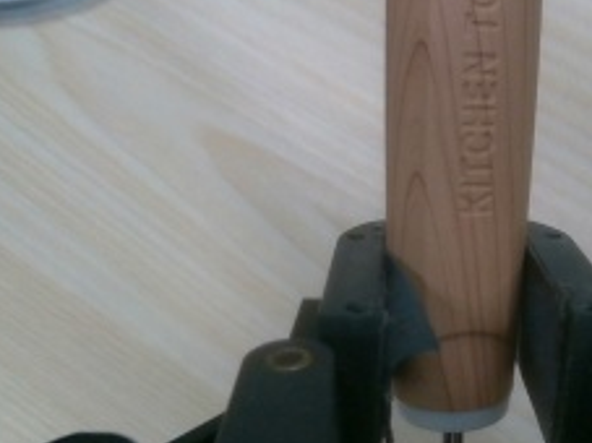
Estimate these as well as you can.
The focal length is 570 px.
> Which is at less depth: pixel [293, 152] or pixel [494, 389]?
pixel [494, 389]
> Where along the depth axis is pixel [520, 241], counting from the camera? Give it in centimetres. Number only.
8.6
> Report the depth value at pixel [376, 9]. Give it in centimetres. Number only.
20.3
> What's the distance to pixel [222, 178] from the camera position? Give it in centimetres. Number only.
19.4
